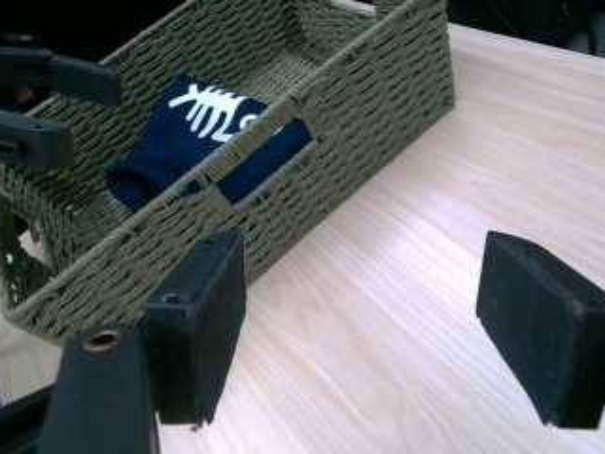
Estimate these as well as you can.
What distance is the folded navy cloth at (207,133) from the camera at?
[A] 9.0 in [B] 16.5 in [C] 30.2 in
[B] 16.5 in
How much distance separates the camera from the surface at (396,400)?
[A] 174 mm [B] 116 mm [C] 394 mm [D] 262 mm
[D] 262 mm
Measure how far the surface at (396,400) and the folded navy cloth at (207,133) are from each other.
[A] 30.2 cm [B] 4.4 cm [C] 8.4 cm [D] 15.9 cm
[A] 30.2 cm
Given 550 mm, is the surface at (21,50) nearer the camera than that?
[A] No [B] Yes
[B] Yes
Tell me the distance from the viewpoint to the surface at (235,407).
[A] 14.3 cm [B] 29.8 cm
[B] 29.8 cm
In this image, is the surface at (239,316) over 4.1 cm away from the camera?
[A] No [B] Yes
[B] Yes
